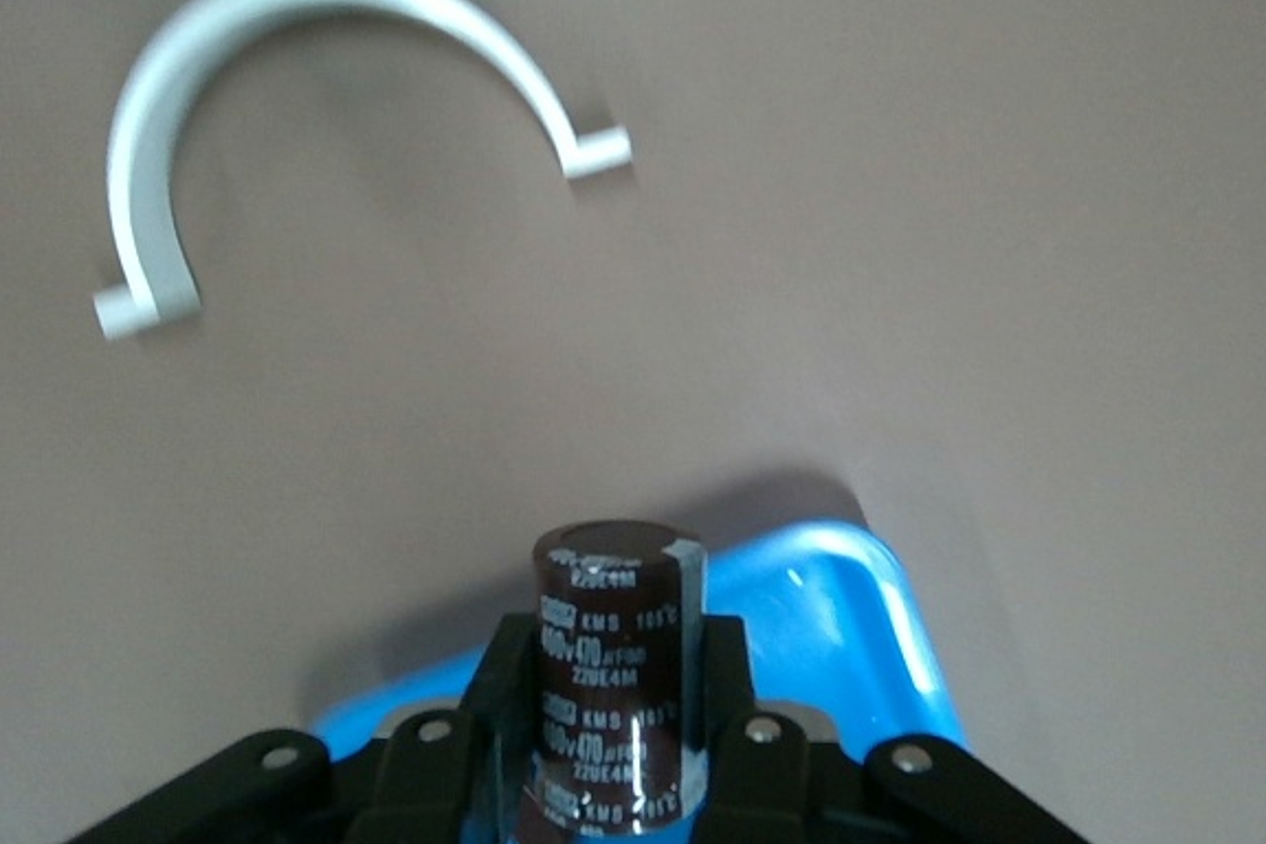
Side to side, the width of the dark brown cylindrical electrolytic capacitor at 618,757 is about 0.027 metres.
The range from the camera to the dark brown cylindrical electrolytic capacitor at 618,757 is 0.139 metres.
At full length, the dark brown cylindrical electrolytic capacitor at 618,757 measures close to 0.052 metres.
